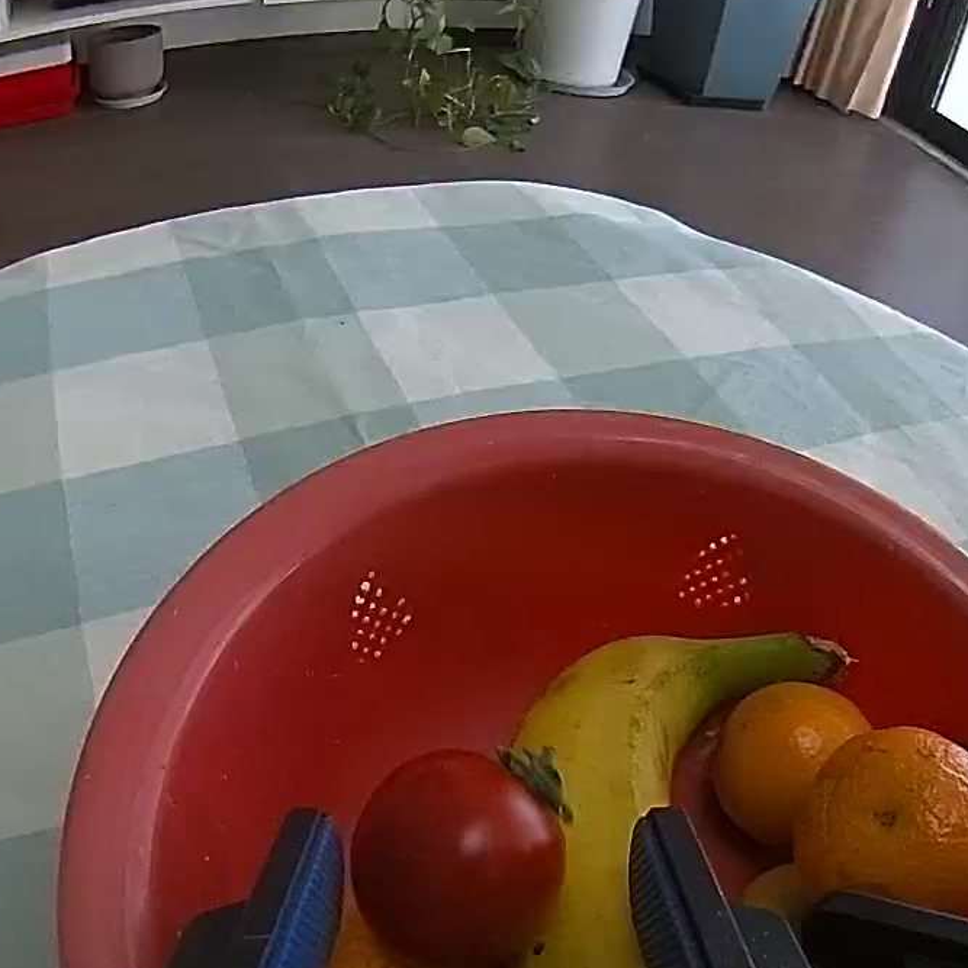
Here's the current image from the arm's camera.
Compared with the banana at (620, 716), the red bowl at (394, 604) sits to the left in the photo.
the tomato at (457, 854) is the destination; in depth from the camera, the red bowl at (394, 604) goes closer
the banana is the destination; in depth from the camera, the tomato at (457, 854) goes farther
